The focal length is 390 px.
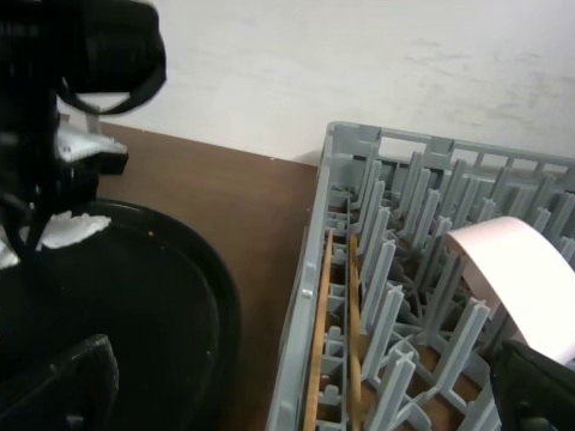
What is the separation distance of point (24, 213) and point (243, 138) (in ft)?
1.357

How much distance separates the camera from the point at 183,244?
393 mm

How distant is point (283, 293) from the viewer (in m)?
0.367

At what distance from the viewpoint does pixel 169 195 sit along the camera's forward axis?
1.659 ft

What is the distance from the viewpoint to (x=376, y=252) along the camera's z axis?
0.349 m

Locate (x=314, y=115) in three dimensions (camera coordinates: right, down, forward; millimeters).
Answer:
(43, -156, 605)

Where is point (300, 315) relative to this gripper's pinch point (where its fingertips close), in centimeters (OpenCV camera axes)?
(0.4, 1.7, 10.4)

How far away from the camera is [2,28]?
0.221 metres

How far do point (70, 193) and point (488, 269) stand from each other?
0.981ft

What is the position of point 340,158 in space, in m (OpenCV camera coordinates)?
(0.074, -0.079, 0.535)

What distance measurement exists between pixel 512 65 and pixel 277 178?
0.355m

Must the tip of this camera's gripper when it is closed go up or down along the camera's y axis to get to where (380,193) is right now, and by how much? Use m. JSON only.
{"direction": "up", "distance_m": 0.056}

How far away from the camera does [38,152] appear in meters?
0.272

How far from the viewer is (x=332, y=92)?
1.906ft

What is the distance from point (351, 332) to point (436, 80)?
398 mm

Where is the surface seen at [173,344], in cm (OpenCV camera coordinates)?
(-8.7, 9.8, 29.8)

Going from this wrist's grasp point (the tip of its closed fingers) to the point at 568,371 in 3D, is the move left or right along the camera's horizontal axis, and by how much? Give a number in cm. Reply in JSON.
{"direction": "right", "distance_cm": 5.2}

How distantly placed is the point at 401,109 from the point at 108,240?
1.407 feet

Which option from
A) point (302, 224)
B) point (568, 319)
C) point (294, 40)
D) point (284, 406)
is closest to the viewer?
point (284, 406)

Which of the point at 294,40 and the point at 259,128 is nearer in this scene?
the point at 294,40

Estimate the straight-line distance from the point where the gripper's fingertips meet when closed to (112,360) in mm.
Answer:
46

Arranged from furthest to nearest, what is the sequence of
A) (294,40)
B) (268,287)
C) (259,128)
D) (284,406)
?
(259,128) → (294,40) → (268,287) → (284,406)

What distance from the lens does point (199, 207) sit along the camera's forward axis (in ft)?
1.598

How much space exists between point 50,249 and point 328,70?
424mm

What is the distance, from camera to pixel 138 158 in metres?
0.588

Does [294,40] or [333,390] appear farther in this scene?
[294,40]
